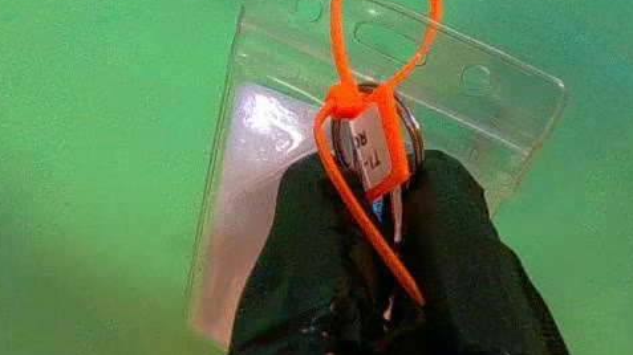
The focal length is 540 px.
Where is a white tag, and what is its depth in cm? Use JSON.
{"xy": [366, 127], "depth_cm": 8.2}
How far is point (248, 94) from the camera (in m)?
0.141
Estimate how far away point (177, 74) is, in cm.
15.6
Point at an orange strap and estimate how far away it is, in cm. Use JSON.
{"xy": [347, 102], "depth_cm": 8.5}
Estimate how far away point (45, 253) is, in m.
0.176
